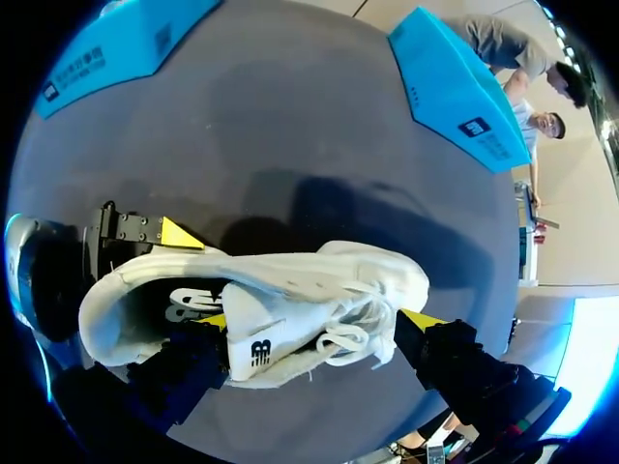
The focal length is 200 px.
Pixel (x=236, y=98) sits 176 mm from the camera.
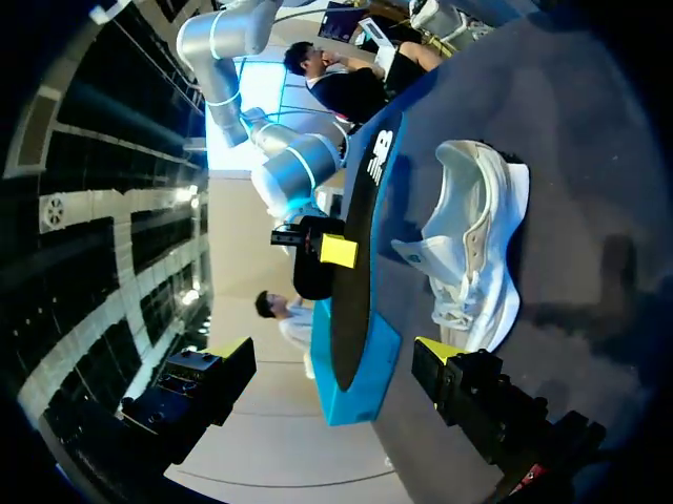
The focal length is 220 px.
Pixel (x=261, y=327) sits 2533 mm from the camera.
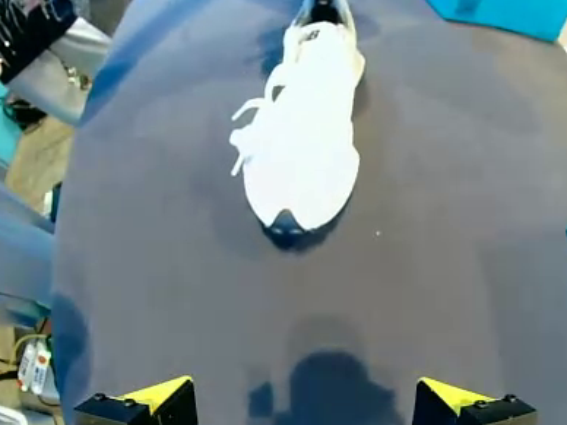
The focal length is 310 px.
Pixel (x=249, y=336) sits 258 mm from the camera.
